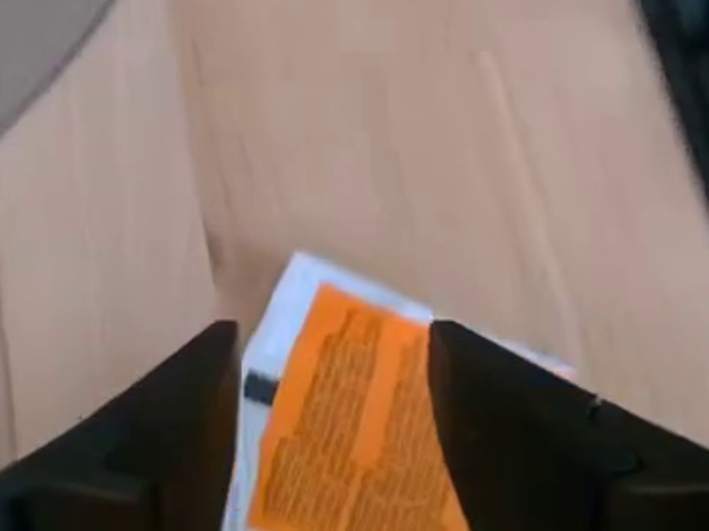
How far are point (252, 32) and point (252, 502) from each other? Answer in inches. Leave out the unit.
4.7
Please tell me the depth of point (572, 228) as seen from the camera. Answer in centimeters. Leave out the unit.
19.6
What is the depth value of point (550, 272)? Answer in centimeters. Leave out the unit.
18.9
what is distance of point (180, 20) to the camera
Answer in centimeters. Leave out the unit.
16.5
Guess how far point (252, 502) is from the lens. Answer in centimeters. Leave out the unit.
14.3
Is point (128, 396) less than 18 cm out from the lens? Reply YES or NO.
YES.
